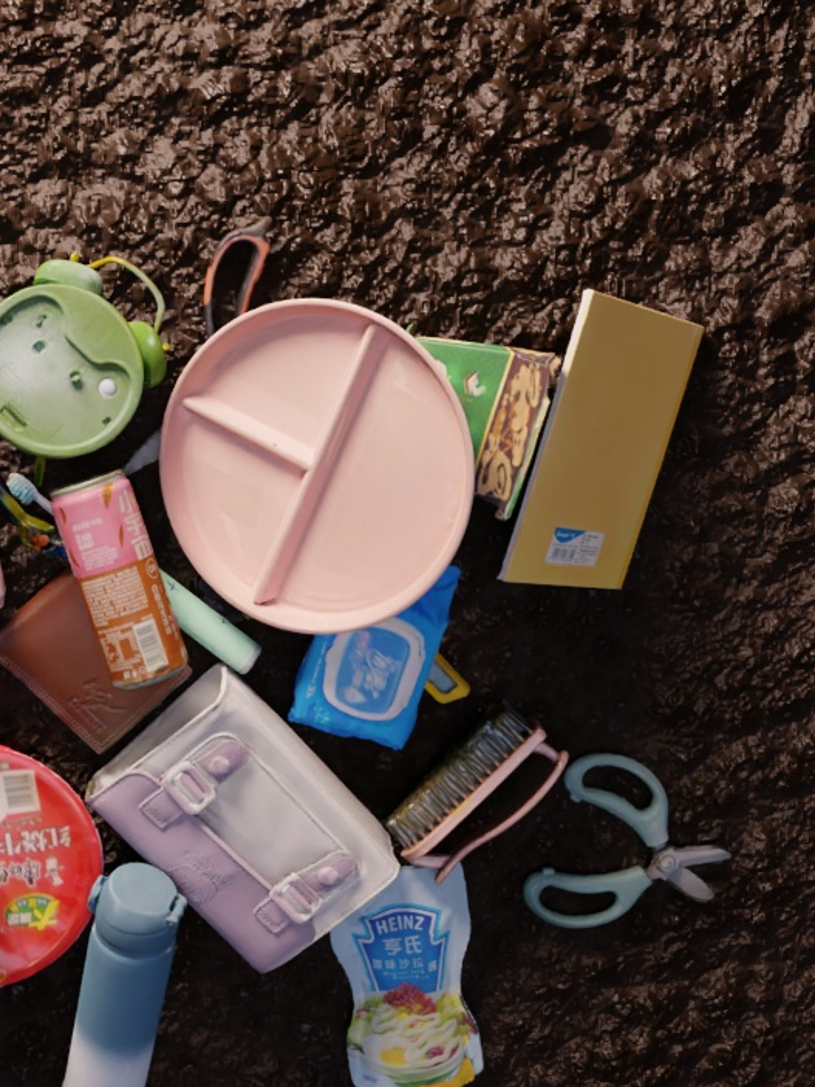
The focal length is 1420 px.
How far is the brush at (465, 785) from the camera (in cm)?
107.7
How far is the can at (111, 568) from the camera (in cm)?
99.1
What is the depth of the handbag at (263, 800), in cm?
105.5
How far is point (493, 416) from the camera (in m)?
0.945
